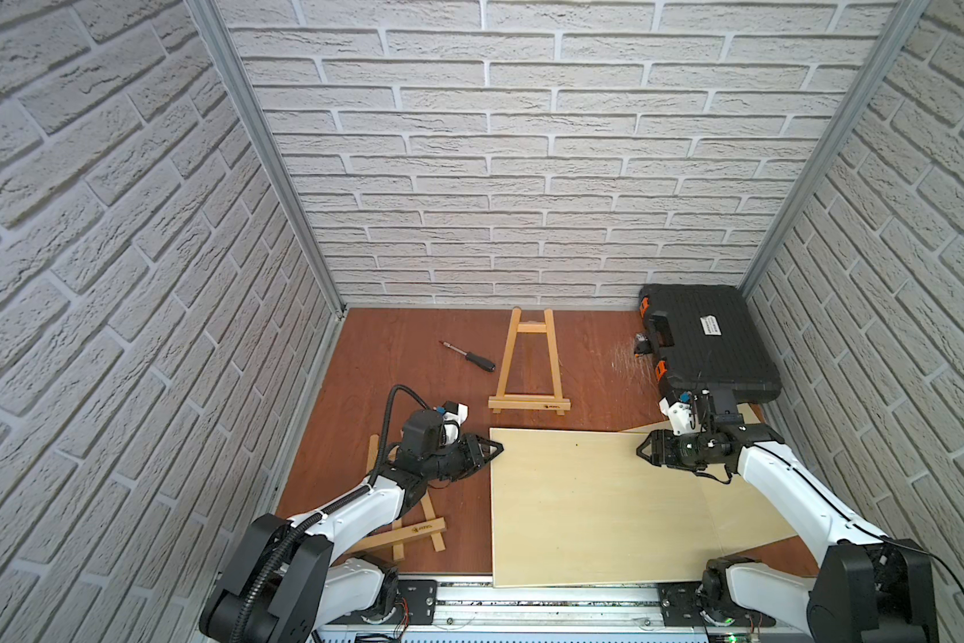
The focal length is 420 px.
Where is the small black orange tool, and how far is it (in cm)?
(642, 346), 113.1 cm
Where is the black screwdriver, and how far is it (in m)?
(484, 364), 1.090 m
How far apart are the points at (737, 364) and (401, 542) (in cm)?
86.2
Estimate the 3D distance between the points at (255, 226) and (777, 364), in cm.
124.8
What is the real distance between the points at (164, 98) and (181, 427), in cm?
51.6
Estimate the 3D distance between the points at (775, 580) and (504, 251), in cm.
89.2
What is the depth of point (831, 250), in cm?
89.3
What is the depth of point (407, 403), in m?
0.810
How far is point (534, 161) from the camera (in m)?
0.931
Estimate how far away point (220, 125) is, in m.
0.774
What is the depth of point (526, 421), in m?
1.000
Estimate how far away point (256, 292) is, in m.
0.880
